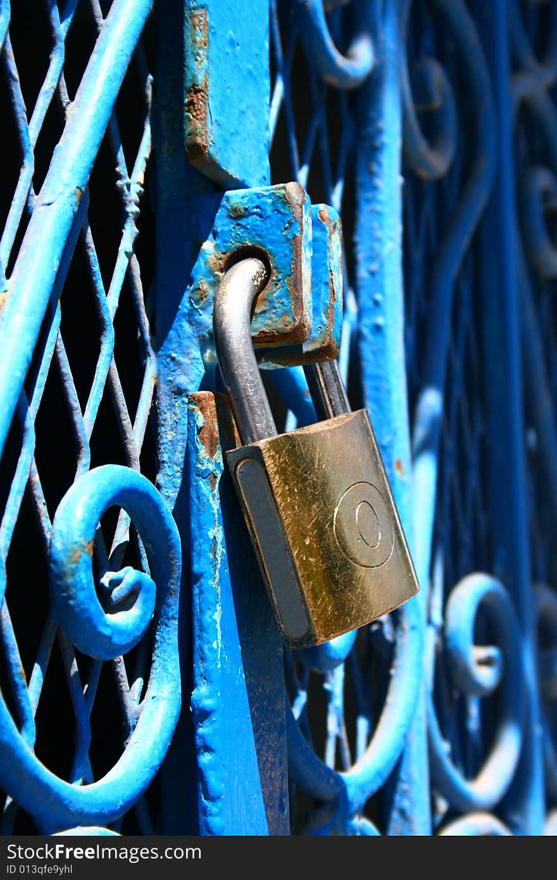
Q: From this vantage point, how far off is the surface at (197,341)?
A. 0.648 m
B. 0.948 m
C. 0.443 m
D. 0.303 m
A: D.
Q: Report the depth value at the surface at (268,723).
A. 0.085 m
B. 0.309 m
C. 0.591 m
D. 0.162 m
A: B.
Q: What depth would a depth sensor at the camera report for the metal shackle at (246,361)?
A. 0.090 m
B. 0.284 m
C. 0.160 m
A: B.
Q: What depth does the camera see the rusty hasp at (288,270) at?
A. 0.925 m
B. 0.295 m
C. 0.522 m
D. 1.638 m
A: B.
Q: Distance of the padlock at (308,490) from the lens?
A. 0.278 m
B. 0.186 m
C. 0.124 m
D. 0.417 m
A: A.
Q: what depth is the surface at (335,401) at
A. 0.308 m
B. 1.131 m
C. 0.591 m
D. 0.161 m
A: A.
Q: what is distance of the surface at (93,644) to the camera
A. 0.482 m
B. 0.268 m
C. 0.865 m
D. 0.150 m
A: B.
